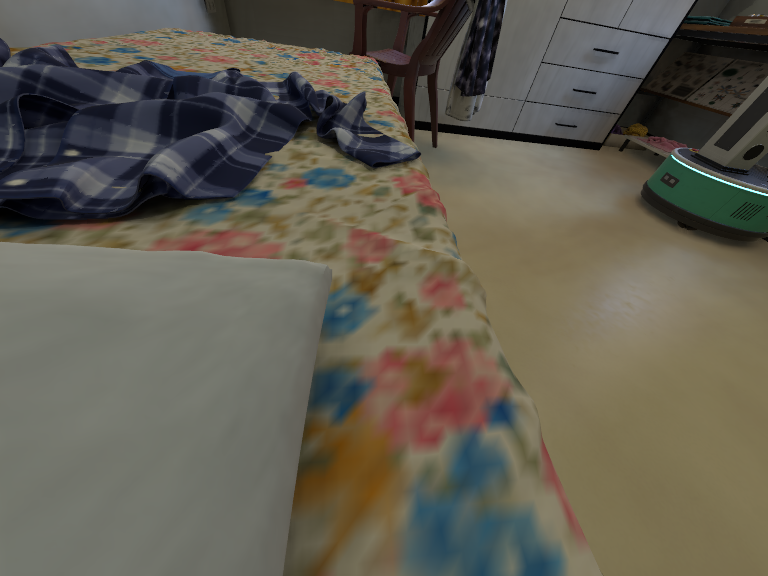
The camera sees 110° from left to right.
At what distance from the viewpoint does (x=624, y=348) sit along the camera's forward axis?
78.7 centimetres

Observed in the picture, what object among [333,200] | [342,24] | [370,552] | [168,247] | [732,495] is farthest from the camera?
[342,24]

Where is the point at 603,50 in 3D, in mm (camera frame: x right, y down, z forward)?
(1438, -1555, 1761)

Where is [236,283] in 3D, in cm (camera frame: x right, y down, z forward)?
(-6.1, -0.2, 11.2)

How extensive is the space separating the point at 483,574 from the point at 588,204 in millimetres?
1828

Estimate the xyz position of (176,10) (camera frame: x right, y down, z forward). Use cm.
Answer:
(-104.0, -139.1, 134.8)

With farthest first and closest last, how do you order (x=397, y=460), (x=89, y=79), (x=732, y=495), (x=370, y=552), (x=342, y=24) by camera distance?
(x=342, y=24), (x=732, y=495), (x=89, y=79), (x=397, y=460), (x=370, y=552)

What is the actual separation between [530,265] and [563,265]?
145 millimetres

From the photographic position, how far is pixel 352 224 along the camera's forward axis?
0.926ft

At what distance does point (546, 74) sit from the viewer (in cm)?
185.6

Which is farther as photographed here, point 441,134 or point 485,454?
point 441,134

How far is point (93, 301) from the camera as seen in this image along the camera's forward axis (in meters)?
0.08

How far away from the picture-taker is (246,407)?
3.11 inches

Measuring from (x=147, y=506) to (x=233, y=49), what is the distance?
133.0 centimetres

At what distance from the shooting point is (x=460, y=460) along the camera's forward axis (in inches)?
5.64

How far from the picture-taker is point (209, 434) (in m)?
0.07

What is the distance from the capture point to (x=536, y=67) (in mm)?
1823

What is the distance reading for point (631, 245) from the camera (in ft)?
3.99

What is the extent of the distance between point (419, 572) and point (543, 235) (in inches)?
51.88

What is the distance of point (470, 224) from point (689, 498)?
0.97 m

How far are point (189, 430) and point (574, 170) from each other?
7.809 feet

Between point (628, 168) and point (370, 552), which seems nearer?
point (370, 552)

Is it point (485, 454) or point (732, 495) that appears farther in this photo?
point (732, 495)
